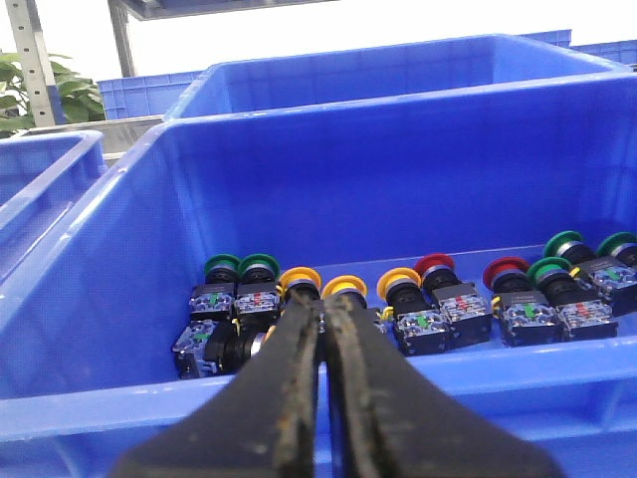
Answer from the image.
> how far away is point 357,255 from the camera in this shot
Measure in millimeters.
about 470 millimeters
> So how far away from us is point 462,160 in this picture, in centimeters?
about 43.4 centimeters
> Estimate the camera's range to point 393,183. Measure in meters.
about 0.440 meters
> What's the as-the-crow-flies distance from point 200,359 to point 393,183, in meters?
about 0.220 meters
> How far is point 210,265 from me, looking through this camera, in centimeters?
about 44.2 centimeters
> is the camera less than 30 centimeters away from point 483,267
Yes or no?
no
